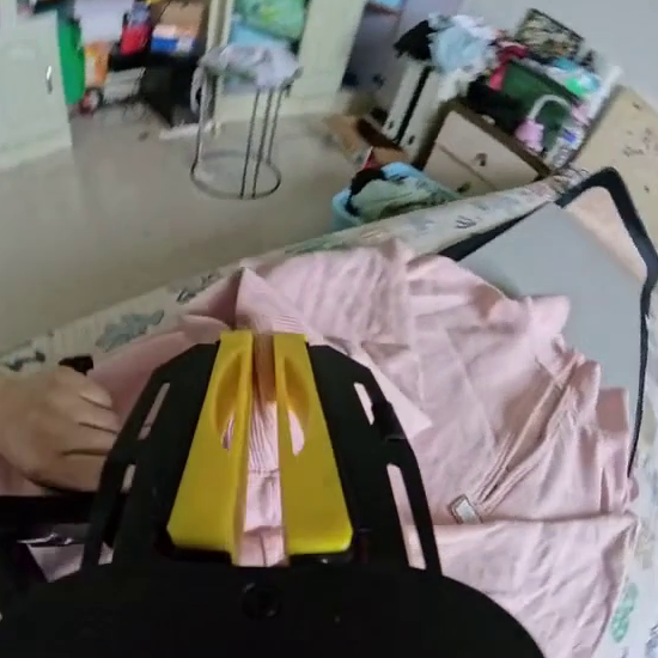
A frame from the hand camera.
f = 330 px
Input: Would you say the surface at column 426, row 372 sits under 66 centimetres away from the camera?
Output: yes
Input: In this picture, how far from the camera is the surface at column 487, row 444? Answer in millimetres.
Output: That's 355 millimetres.
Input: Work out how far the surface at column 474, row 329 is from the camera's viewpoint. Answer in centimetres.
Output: About 45.7 centimetres.
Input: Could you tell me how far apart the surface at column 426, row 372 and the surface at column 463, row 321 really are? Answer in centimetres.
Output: 12.3 centimetres
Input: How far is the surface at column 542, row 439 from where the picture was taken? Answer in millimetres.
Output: Around 378 millimetres.
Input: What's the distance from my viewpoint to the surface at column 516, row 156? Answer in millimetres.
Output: Around 1376 millimetres.
